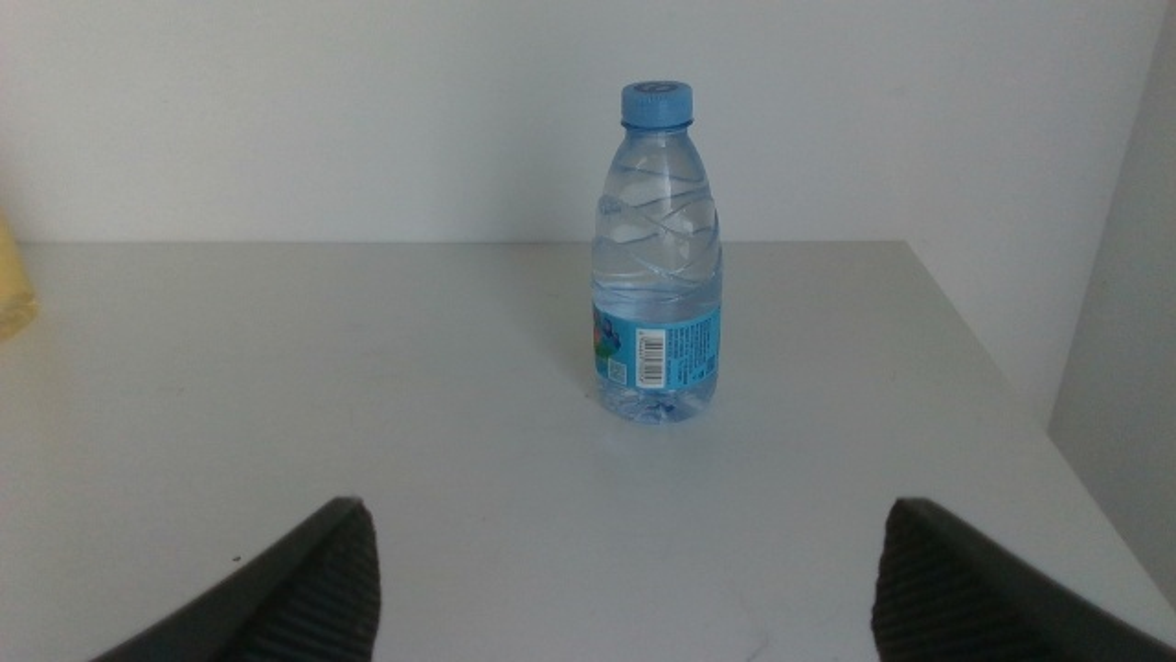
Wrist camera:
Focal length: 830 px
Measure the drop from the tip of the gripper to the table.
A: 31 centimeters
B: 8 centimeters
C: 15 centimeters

C: 15 centimeters

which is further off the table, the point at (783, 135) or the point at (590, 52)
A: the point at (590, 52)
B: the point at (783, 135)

A: the point at (590, 52)

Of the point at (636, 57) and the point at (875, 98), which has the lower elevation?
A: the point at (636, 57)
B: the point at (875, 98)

B: the point at (875, 98)

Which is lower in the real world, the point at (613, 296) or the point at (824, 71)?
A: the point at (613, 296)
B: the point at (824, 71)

A: the point at (613, 296)

